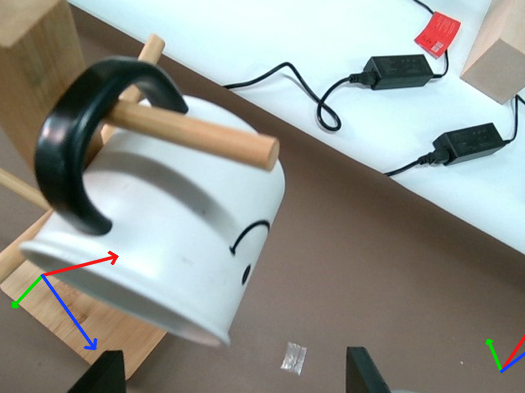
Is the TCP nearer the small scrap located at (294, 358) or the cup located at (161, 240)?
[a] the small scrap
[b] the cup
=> [b] the cup
